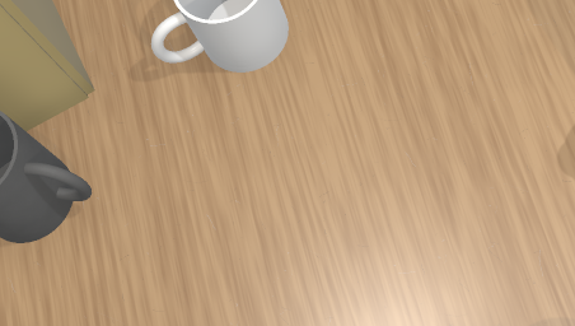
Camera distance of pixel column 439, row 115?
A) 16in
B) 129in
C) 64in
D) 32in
D
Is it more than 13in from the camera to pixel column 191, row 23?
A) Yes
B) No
A
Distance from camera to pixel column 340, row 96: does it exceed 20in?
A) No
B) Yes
B
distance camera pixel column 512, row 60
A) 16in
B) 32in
B
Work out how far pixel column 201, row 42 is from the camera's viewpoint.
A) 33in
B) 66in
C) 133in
A
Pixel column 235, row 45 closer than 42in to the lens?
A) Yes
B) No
A
